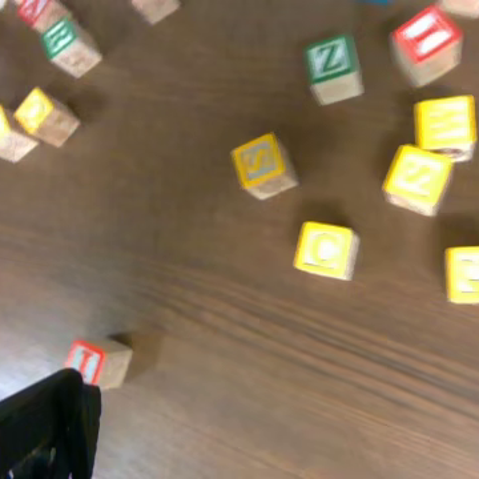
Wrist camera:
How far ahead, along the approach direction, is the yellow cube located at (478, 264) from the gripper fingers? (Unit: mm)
143 mm
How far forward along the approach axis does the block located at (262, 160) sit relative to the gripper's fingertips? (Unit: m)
0.216 m
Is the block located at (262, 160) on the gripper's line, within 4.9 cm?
yes
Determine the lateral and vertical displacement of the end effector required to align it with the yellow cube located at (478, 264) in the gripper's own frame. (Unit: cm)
right by 10.0 cm, then down by 4.3 cm
